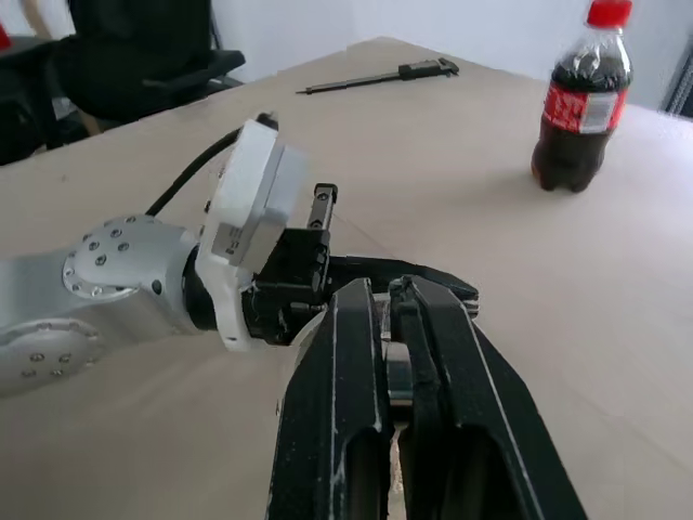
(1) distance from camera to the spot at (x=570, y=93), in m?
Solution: Approximately 0.331 m.
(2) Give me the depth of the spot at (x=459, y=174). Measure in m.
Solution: 0.422 m from the camera.
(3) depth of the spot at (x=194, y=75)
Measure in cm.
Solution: It's roughly 86.6 cm from the lens.
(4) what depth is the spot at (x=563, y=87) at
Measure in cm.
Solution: 33.4 cm from the camera.
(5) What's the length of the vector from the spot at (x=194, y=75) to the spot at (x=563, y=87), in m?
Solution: 0.756 m or so.
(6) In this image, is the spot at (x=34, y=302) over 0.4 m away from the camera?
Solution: No.
